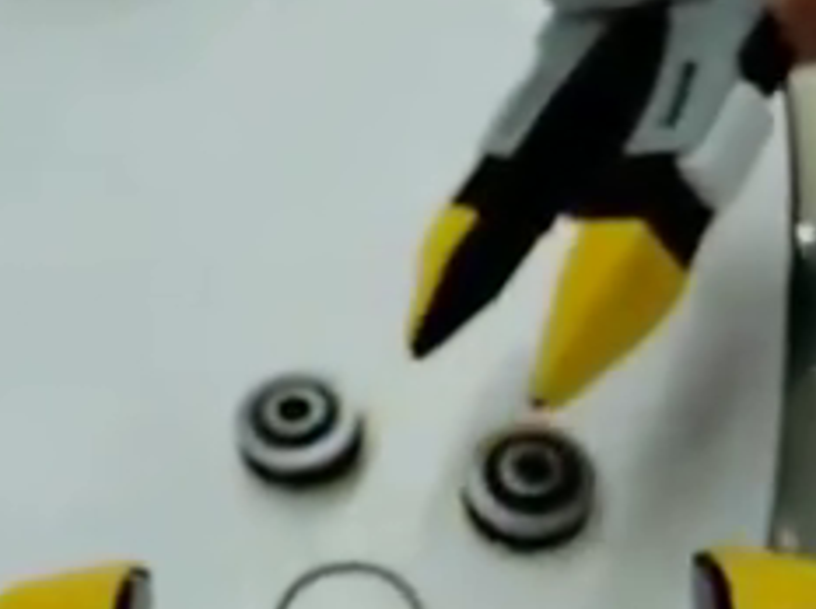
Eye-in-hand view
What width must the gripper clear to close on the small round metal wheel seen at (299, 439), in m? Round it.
0.04
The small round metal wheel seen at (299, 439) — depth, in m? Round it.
0.23
